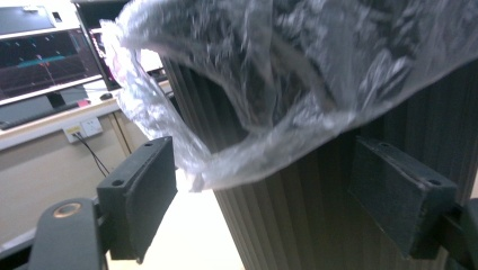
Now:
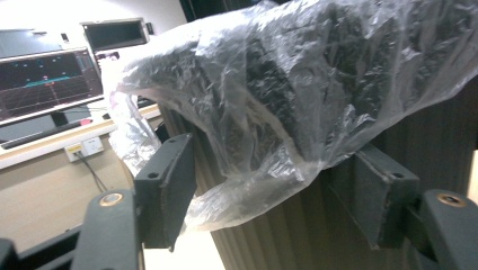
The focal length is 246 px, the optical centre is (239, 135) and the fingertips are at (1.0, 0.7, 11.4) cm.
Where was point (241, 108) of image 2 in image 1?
[265, 52]
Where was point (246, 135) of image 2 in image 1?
[268, 85]
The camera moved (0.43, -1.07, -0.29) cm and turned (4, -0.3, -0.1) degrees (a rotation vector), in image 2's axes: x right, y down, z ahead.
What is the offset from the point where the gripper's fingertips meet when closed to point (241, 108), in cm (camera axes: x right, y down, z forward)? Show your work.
Same point in image 1: (265, 52)
Lens distortion: small
Without the rotation = (265, 52) rotated by (-4, 0.3, 0.1) degrees = (266, 71)
Disparity in y = 71 - 108 = -37 px
Pixels from centre = 71 - 135 = -64 px
Depth = (focal length * move down - pixels from centre * move ahead) / disparity = (246 * (-1.07) - (-64) * (-0.29)) / (-37) = (-263.22 - 18.56) / (-37) = -281.78 / (-37) = 7.6 cm
Right of the camera = (x - centre x) * depth / focal length = (241 - 239) * 7.6 / 246 = 0.1 cm
Down from the camera = (y - centre y) * depth / focal length = (108 - 135) * 7.6 / 246 = -0.8 cm
From the fingertips = (right, down, depth) - fingertips = (0.1, -0.8, 7.6) - (1.0, 0.7, 11.4) = (-0.9, -1.5, -3.8) cm
Would closing now pinch that exact spot? no
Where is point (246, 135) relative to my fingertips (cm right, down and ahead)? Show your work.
Same point in image 1: (268, 85)
Lens distortion: small
Without the rotation = (268, 85) rotated by (-4, 0.3, 0.1) degrees = (269, 103)
Disparity in y = 103 - 135 = -32 px
Pixels from centre = 103 - 135 = -32 px
Depth = (focal length * move down - pixels from centre * move ahead) / disparity = (246 * (-1.07) - (-32) * (-0.29)) / (-32) = (-263.22 - 9.28) / (-32) = -272.5 / (-32) = 8.5 cm
Right of the camera = (x - centre x) * depth / focal length = (246 - 239) * 8.5 / 246 = 0.2 cm
Down from the camera = (y - centre y) * depth / focal length = (135 - 135) * 8.5 / 246 = 0.0 cm
From the fingertips = (right, down, depth) - fingertips = (0.2, 0.0, 8.5) - (1.0, 0.7, 11.4) = (-0.8, -0.7, -2.9) cm
Would closing now pinch that exact spot? maybe
